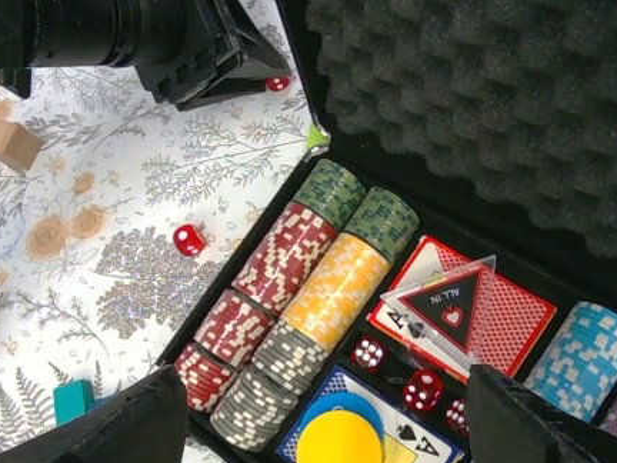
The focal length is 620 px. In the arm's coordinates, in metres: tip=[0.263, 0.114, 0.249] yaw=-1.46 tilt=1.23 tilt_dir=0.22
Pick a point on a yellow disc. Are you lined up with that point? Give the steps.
Yellow disc: at (337, 442)
Where the gripper would land if lowered vertically: (441, 458)
Gap right in the picture: about -0.056 m
Gap up in the picture: about 0.009 m
Picture right, in the arm's axes = (cos(yaw), sin(yaw)) = (cos(-1.46), sin(-1.46)) = (0.111, -0.994)
Picture up, in the arm's axes = (-sin(yaw), cos(yaw)) = (0.994, 0.111)
Move = gap right * picture right + gap up * picture up = -0.056 * (0.111, -0.994) + 0.009 * (0.994, 0.111) = (0.003, 0.057) m
Goal = tip + move = (0.263, 0.114) + (0.003, 0.057) = (0.266, 0.171) m
Distance to move = sqrt(0.003^2 + 0.057^2) = 0.057 m
Lined up (within 0.02 m)? 0.057 >= 0.02, so no
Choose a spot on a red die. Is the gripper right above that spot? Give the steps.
Red die: at (426, 387)
Where the gripper would land if lowered vertically: (441, 458)
Gap right in the picture: about -0.007 m
Gap up in the picture: about 0.040 m
Picture right, in the arm's axes = (cos(yaw), sin(yaw)) = (cos(-1.46), sin(-1.46)) = (0.111, -0.994)
Picture up, in the arm's axes = (-sin(yaw), cos(yaw)) = (0.994, 0.111)
Move = gap right * picture right + gap up * picture up = -0.007 * (0.111, -0.994) + 0.040 * (0.994, 0.111) = (0.039, 0.011) m
Goal = tip + move = (0.263, 0.114) + (0.039, 0.011) = (0.302, 0.125) m
Distance to move = sqrt(0.039^2 + 0.011^2) = 0.041 m
Lined up (within 0.02 m)? 0.041 >= 0.02, so no
